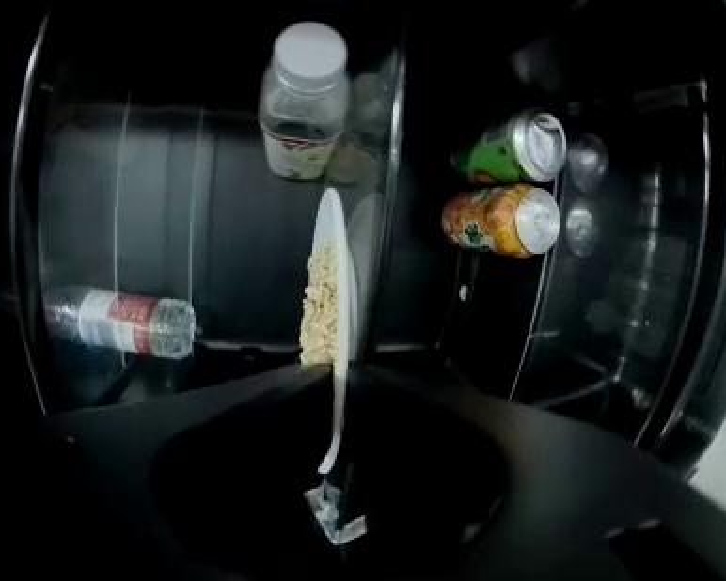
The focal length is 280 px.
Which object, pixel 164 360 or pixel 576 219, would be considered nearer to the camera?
pixel 576 219

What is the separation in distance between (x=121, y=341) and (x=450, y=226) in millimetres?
374

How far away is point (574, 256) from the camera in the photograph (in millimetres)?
248

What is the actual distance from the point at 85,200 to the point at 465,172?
1.442 feet

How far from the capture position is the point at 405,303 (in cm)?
37.7

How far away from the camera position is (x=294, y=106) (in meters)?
0.142

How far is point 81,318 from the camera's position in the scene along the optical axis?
234 mm

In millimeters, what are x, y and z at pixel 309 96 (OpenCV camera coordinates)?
(-29, -107, 133)

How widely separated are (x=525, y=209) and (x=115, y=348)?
1.403 feet

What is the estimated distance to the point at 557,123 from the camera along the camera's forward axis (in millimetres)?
191

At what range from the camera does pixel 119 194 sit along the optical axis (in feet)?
0.809

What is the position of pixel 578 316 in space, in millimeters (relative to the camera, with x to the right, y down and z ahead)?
(227, 37, 273)

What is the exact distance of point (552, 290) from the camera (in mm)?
257

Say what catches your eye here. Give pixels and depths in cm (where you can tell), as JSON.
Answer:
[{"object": "water bottle", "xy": [119, 320]}, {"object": "capped bottle", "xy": [303, 98], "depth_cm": 13.5}, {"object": "plate", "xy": [331, 303]}]

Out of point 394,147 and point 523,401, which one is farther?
point 523,401

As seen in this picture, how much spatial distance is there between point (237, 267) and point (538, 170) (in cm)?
31.4

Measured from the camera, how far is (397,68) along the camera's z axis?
0.084m

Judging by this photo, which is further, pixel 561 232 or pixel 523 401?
pixel 523 401
